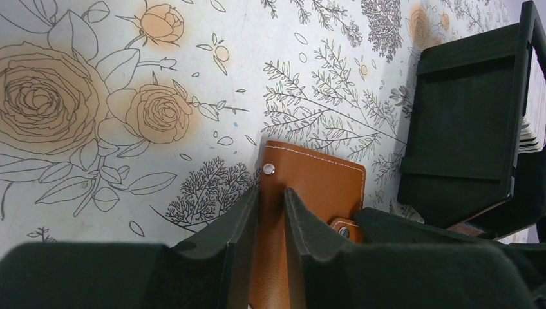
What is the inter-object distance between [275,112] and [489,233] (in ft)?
0.796

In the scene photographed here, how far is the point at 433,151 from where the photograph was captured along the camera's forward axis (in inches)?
8.75

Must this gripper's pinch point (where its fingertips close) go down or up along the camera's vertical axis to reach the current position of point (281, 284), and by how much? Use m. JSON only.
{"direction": "down", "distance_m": 0.050}

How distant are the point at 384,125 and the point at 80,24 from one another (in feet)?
0.678

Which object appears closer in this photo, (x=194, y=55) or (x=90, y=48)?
(x=90, y=48)

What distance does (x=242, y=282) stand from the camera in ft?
0.298

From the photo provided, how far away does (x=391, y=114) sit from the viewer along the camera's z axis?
0.231 meters

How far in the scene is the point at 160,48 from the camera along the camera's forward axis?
4.77 inches

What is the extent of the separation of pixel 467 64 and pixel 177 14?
0.714 ft

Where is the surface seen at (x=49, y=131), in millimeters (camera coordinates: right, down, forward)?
(-82, -9, 99)

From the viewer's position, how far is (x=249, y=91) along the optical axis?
0.489 feet

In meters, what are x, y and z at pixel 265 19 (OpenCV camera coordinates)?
(-0.005, -0.077, 0.153)

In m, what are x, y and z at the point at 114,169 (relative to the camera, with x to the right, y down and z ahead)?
(-0.065, 0.005, 0.112)

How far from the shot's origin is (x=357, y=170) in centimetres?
18.4

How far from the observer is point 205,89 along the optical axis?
0.134 metres

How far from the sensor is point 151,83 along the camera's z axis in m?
0.119

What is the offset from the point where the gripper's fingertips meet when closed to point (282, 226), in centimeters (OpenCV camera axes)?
(0.7, 1.9, 0.0)

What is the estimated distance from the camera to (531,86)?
7.56 inches

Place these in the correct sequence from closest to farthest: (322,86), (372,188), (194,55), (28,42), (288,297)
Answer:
(28,42)
(194,55)
(288,297)
(322,86)
(372,188)

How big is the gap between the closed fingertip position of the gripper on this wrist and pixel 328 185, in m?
0.040

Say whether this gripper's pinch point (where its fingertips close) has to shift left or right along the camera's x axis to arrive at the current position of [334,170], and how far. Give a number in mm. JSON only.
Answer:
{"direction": "right", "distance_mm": 39}

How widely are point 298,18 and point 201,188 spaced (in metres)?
0.116

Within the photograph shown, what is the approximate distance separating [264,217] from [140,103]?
0.081m

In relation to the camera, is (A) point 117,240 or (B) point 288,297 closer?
(A) point 117,240

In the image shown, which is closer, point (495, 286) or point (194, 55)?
point (495, 286)

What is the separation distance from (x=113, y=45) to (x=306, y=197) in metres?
0.119

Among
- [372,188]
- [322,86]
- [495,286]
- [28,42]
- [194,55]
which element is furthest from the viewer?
[372,188]
